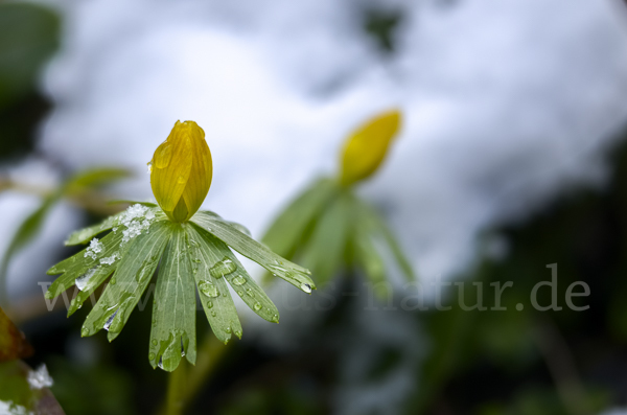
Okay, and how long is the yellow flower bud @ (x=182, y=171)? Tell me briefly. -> Probably 1.5 cm.
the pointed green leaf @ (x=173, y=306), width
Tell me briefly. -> That'd be about 0.6 cm.
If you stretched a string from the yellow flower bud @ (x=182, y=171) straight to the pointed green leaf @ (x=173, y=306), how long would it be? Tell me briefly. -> Roughly 2.1 cm in a straight line.
